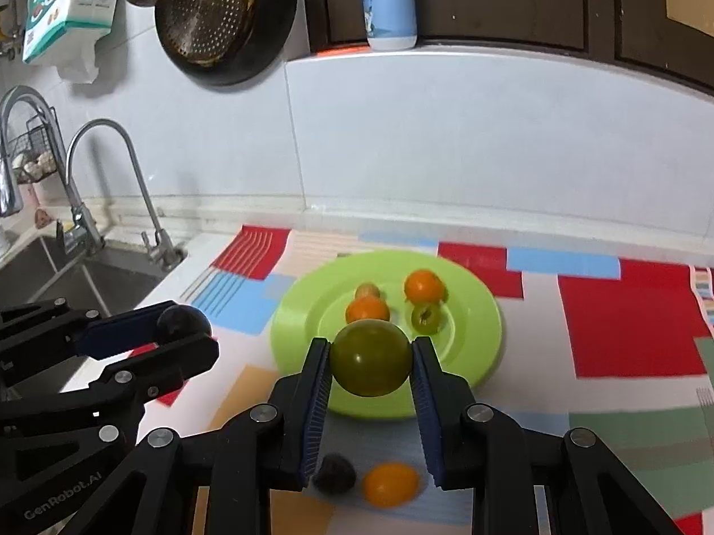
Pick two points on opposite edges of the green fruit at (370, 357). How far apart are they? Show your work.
Actual size ≈ 2.6 cm
Opposite edges: (370, 319), (370, 397)
Apparent size = 397 - 319 = 78 px
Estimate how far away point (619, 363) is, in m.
0.26
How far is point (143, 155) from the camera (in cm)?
51.1
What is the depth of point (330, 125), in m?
0.40
